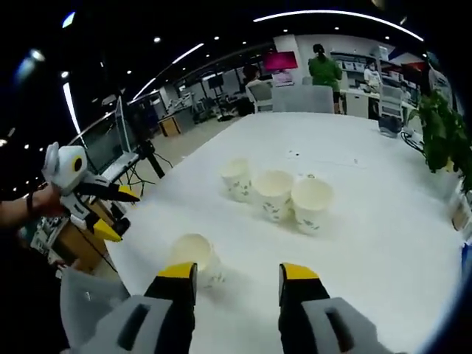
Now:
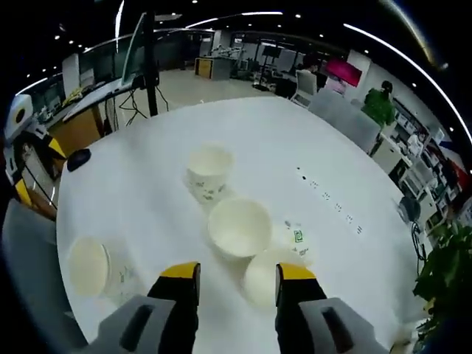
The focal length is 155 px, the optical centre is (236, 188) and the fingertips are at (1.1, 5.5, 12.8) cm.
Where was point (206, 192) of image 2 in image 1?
[242, 189]
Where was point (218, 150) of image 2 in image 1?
[233, 161]
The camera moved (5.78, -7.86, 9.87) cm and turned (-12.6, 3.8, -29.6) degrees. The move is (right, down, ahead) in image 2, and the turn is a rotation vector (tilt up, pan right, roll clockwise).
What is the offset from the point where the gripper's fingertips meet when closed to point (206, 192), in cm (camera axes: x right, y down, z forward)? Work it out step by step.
Same point in image 1: (242, 189)
Lens distortion: small
With the camera's turn undone = (242, 189) rotated by (12.6, -3.8, 29.6) degrees = (240, 156)
Disparity in y = 156 - 192 = -36 px
Pixels from centre = 156 - 188 = -32 px
Depth = (focal length * move down - pixels from centre * move ahead) / disparity = (155 * (-7.86) - (-32) * 9.87) / (-36) = (-1218.3 - (-315.84)) / (-36) = -902.46 / (-36) = 25.1 cm
Right of the camera = (x - centre x) * depth / focal length = (206 - 236) * 25.1 / 155 = -4.9 cm
Down from the camera = (y - centre y) * depth / focal length = (192 - 188) * 25.1 / 155 = 0.6 cm
From the fingertips = (right, down, depth) - fingertips = (-4.9, 0.6, 25.1) - (1.1, 5.5, 12.8) = (-6.0, -4.9, 12.3) cm
Would the fingertips close on that exact spot? no
